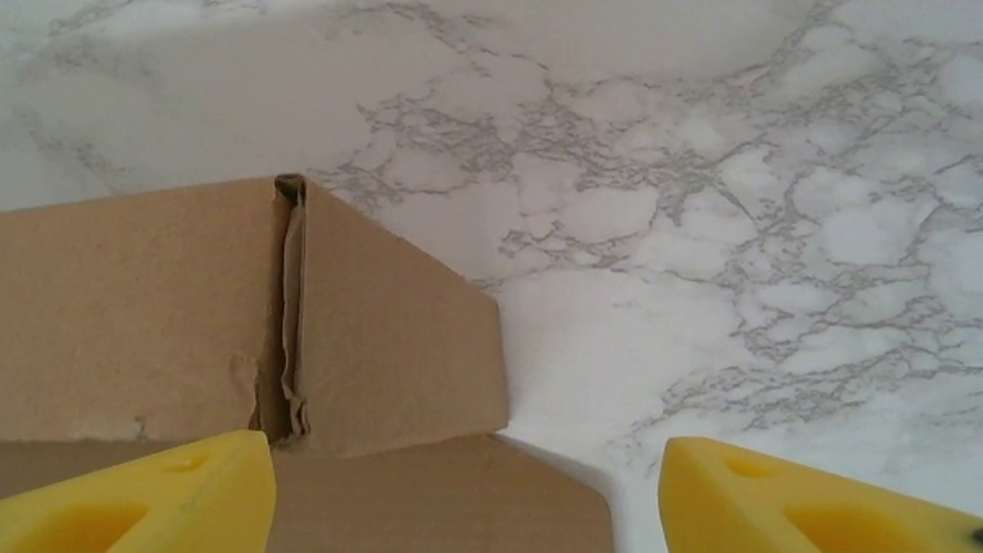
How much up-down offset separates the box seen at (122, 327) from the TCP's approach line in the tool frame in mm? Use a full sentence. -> In the gripper's frame, the box seen at (122, 327) sits relative to its pointing line, up or down, at 3 mm up.
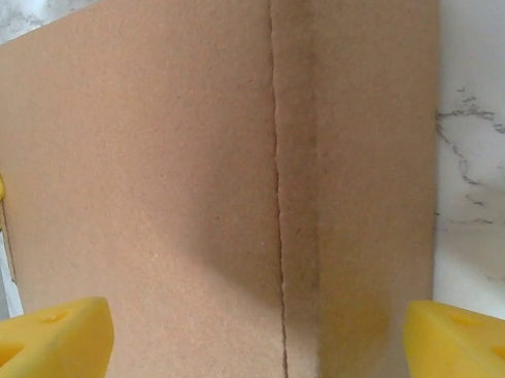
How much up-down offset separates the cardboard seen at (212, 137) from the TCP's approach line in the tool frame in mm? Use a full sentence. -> In the gripper's frame, the cardboard seen at (212, 137) sits relative to its pointing line, up or down, at 39 mm up.
